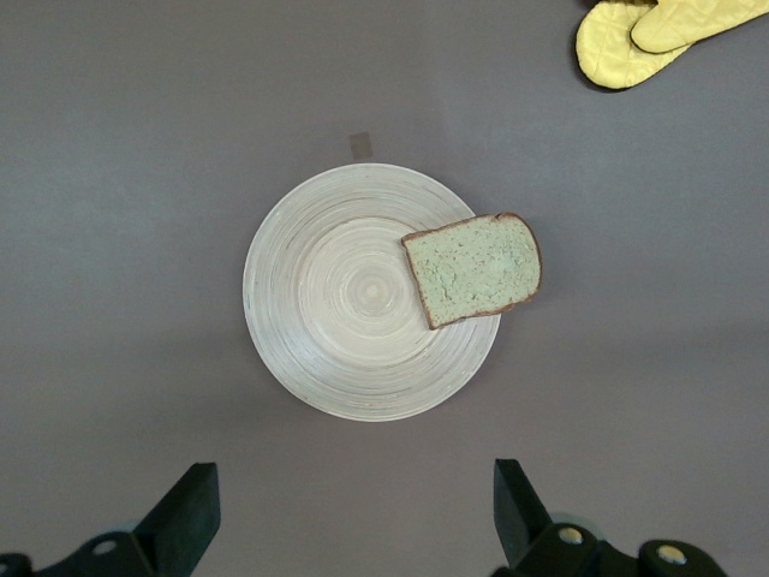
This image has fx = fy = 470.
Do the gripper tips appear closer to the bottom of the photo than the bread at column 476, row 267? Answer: Yes.
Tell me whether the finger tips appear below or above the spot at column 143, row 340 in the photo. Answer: In the photo, the finger tips are below the spot at column 143, row 340.
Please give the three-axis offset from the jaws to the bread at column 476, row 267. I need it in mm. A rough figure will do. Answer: It's 108 millimetres to the right, 60 millimetres up and 361 millimetres forward.
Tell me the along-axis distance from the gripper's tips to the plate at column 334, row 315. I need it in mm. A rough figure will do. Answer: About 410 millimetres.
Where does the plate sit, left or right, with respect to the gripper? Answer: That's left.
